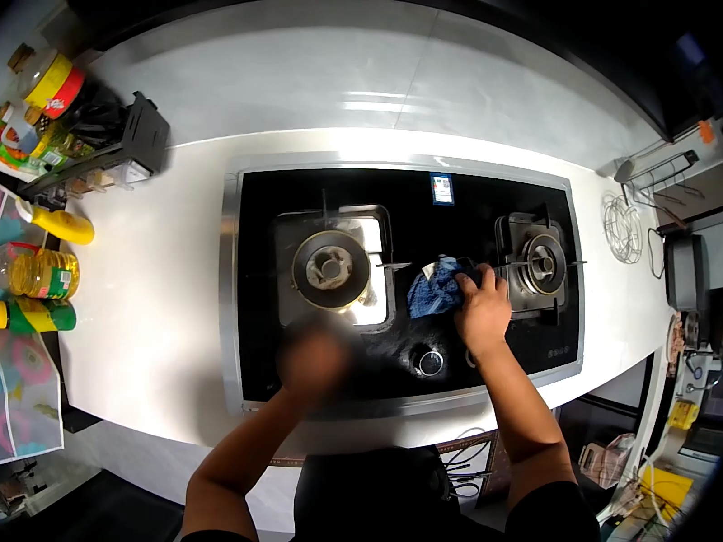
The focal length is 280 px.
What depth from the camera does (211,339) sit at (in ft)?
1.359

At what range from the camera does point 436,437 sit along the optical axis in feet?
1.466

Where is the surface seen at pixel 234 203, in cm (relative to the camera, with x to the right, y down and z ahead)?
(-22.3, -12.0, 44.7)

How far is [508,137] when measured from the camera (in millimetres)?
486

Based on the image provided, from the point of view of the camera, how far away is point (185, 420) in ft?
1.289

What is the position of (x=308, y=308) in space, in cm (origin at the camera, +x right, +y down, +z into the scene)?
(-8.1, 5.9, 42.5)

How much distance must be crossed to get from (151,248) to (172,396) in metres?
0.281

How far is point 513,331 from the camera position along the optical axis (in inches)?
18.96

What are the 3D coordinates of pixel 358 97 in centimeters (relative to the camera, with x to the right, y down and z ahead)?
(0.1, -29.2, 40.5)

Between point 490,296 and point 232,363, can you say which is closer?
point 490,296

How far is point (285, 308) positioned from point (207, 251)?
17.7cm

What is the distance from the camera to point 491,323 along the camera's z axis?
35.8 centimetres

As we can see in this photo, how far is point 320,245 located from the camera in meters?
0.413

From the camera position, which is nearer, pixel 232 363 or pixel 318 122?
pixel 232 363

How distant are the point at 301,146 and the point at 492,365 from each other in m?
0.481

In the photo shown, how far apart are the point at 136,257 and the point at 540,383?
900 millimetres

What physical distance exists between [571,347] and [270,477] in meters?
1.323

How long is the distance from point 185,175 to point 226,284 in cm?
23.9

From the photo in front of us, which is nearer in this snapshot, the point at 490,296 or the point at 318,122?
the point at 490,296

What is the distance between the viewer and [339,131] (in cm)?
48.3

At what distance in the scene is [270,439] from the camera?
0.323 meters
